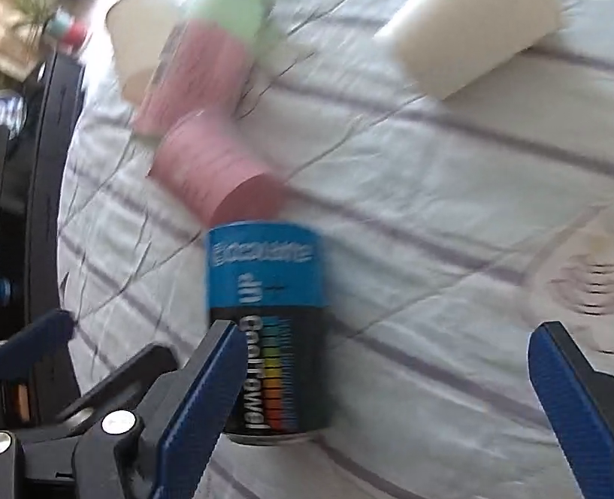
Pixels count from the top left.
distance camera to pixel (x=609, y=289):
7.3 inches
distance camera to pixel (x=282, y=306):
8.9 inches
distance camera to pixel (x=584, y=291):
7.6 inches
